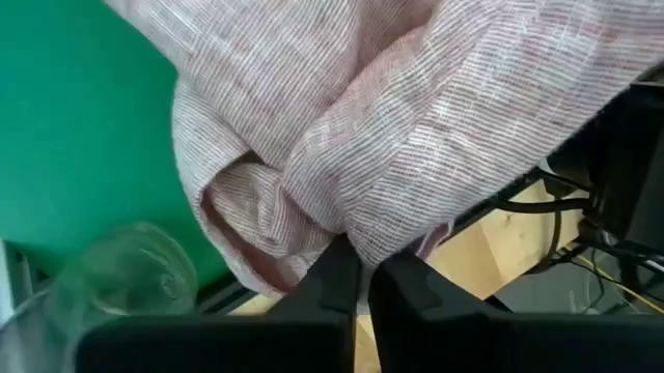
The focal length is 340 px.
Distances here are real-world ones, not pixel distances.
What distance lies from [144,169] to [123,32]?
0.082m

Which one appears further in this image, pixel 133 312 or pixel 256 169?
pixel 133 312

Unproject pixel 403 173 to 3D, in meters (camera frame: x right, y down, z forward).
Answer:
(0.017, -0.004, 0.081)

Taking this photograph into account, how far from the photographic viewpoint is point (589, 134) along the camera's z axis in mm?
204

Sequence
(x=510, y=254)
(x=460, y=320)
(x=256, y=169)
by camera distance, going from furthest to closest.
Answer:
(x=510, y=254)
(x=256, y=169)
(x=460, y=320)

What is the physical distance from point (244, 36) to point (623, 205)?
19.8 cm

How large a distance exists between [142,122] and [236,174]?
0.455 ft

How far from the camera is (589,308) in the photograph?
378mm

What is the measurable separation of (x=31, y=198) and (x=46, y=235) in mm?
26

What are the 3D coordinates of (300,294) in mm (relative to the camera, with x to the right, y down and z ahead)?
(-6, 20, 63)

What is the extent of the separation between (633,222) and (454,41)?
0.513 feet

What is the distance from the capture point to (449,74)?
81 millimetres

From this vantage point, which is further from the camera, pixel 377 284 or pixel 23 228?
pixel 23 228

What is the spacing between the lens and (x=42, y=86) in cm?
19.1

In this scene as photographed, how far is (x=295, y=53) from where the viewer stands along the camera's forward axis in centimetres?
9.9

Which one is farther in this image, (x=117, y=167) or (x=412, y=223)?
(x=117, y=167)

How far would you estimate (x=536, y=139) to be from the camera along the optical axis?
79 mm

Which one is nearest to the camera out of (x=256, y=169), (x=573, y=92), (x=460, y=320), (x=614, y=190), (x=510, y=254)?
(x=460, y=320)

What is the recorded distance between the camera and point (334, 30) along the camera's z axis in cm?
9.9

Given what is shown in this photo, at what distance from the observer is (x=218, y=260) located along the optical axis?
0.825 ft

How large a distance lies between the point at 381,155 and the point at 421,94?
1.8 cm

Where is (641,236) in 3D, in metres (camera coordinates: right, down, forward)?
(0.153, 0.024, 0.165)

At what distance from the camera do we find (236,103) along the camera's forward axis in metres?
0.102
